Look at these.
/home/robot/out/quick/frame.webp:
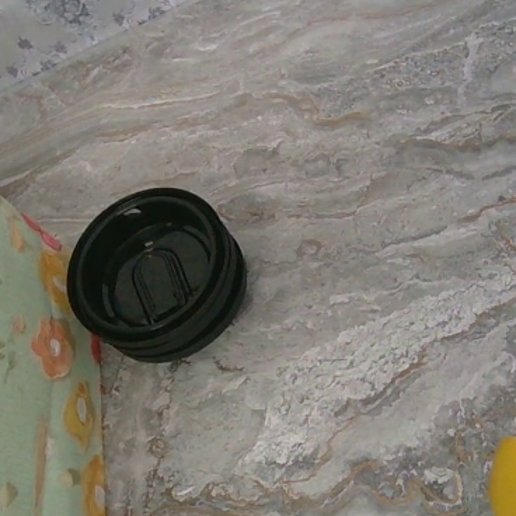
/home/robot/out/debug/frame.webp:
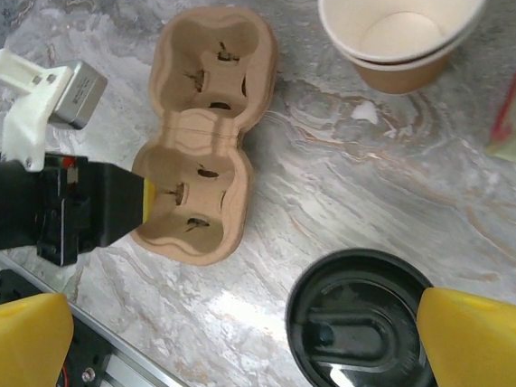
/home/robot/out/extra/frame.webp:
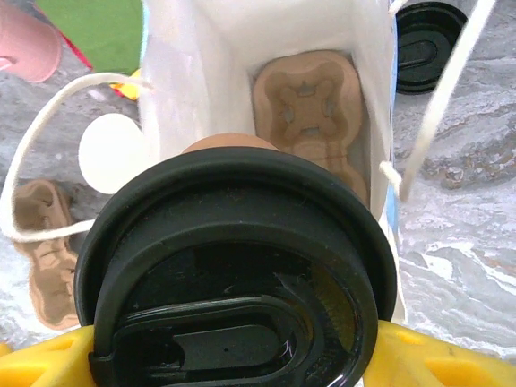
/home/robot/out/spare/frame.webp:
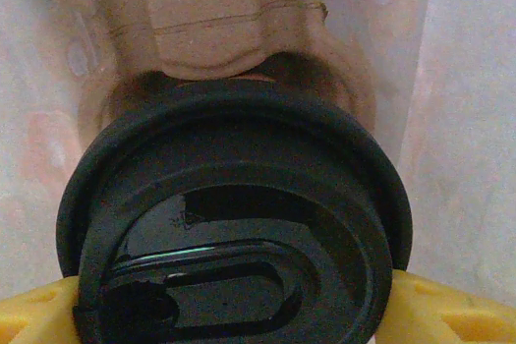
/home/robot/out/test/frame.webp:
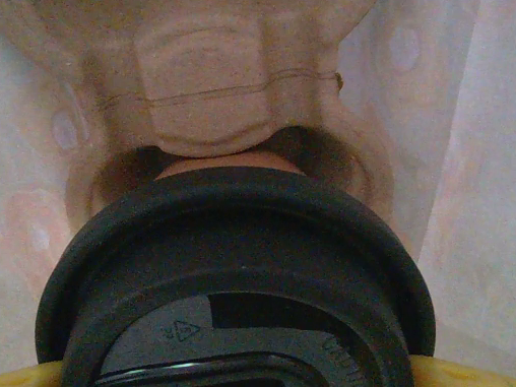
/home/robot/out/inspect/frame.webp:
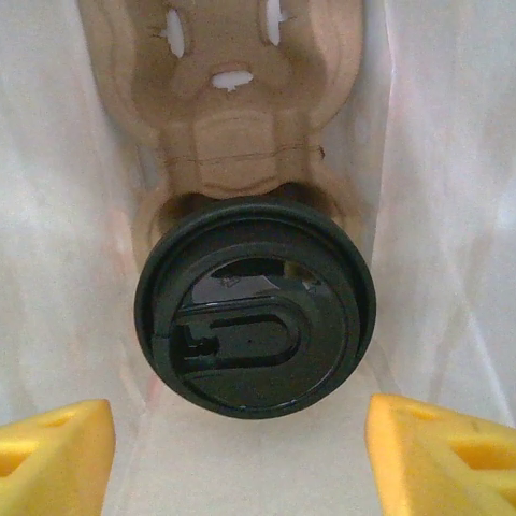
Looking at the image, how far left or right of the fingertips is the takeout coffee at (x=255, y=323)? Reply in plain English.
I'd say 0.006 meters to the right.
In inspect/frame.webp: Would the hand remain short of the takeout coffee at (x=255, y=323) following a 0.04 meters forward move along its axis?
yep
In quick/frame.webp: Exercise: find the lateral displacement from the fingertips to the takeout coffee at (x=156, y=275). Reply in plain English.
Just about 0.033 meters to the left.
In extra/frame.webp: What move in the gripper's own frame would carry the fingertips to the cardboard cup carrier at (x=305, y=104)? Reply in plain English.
Travel 0.081 meters to the right, 0.016 meters up and 0.319 meters forward.
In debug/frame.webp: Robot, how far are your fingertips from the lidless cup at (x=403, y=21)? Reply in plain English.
The lidless cup at (x=403, y=21) is 0.269 meters away.
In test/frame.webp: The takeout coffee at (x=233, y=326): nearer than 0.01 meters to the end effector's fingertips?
nope
